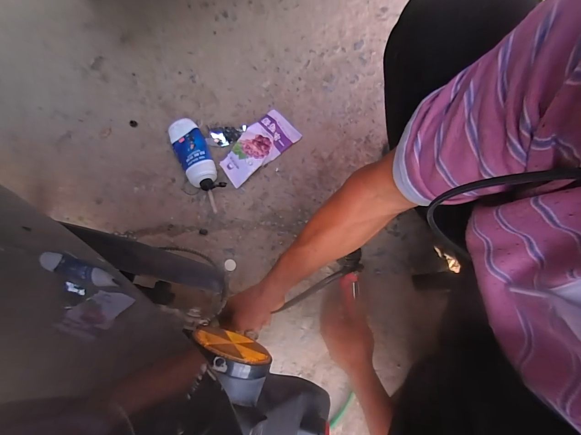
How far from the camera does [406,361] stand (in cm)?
55.5

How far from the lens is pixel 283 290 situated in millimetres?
438

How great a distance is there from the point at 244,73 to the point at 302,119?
0.200m

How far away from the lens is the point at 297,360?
0.561 metres

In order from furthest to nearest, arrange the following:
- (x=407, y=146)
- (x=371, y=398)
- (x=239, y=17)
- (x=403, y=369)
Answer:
(x=239, y=17)
(x=403, y=369)
(x=371, y=398)
(x=407, y=146)

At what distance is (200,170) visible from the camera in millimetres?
598

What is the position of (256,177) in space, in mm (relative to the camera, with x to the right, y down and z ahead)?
(-81, -94, 640)

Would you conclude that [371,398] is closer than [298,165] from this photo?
Yes

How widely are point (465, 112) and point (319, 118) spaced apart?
48.9cm

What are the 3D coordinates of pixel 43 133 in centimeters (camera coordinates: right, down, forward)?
(-62.7, -21.3, 68.5)

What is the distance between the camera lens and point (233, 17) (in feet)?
2.410

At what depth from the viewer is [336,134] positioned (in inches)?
26.12

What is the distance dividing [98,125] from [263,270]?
557 mm

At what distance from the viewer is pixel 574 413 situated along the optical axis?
18.7 cm

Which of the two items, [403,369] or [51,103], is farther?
[51,103]

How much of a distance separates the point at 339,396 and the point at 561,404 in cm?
42.8

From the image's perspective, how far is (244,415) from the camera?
0.156 m

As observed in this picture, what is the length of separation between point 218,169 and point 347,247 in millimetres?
407

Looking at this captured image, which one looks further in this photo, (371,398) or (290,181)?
(290,181)

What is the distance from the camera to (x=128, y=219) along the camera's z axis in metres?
0.623

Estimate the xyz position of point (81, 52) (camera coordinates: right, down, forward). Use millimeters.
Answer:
(-560, -442, 725)

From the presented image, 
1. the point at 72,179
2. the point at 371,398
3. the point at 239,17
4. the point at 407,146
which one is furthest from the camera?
the point at 239,17

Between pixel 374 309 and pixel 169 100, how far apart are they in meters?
0.704
